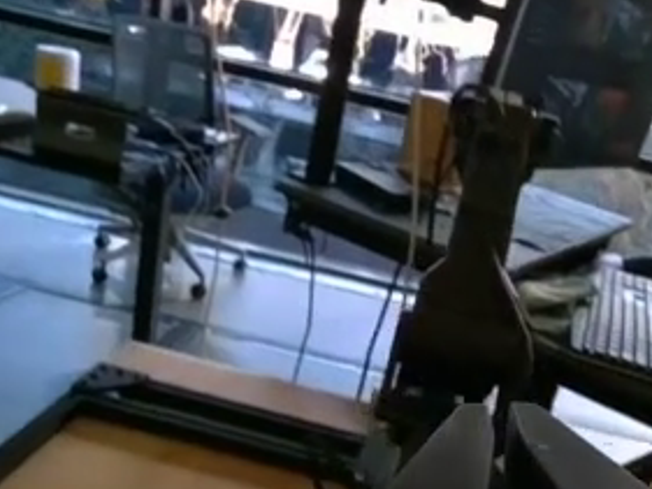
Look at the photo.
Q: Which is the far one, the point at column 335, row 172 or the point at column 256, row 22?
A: the point at column 256, row 22
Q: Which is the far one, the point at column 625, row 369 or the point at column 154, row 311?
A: the point at column 154, row 311
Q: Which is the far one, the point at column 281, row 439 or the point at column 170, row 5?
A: the point at column 170, row 5
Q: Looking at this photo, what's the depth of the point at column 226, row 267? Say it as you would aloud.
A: three hundred forty-seven centimetres
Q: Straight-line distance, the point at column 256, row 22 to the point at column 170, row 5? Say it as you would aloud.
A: thirty-nine centimetres
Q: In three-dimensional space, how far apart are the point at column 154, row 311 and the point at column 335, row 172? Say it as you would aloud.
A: one hundred thirty-five centimetres
